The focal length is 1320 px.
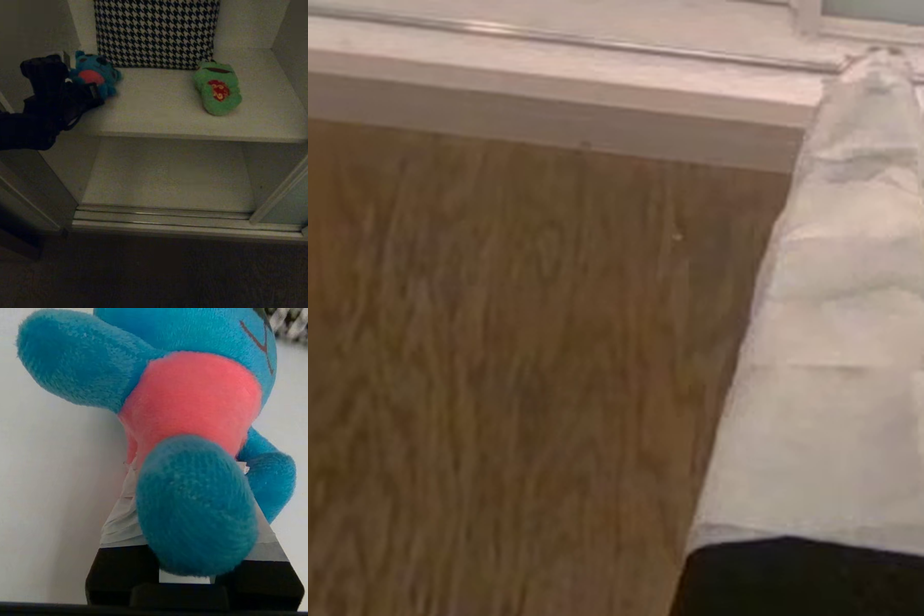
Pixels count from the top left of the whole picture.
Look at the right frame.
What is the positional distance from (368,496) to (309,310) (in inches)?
4.39

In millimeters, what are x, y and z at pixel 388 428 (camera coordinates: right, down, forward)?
(-117, 62, 733)

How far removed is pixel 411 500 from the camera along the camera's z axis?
2.359 ft

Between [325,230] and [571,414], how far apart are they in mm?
179

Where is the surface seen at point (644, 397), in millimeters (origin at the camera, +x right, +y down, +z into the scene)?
(18, 47, 726)

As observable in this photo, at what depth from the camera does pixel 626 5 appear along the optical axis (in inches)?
28.74

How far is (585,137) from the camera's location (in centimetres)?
76.8

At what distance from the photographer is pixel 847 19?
27.11 inches

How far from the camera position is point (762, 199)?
70.8cm

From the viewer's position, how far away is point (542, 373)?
28.94 inches

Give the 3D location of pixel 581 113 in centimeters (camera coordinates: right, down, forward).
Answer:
(-1.8, -11.0, 74.8)

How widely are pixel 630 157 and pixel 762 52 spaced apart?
10.8cm

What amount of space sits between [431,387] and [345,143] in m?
0.159

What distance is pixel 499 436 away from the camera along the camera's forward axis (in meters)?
0.726

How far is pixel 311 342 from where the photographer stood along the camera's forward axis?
0.753 metres

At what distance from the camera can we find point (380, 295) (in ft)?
2.489

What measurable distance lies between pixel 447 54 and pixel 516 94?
4.3 centimetres
